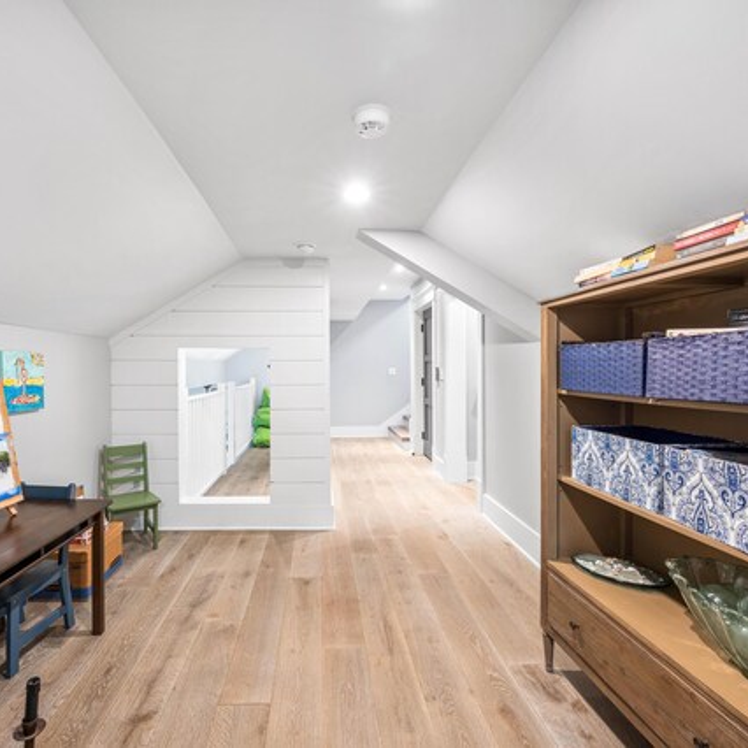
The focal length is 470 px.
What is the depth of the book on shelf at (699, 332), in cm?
145.5
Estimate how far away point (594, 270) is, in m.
1.883
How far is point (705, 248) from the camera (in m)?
1.372
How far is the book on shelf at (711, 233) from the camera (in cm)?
135.4
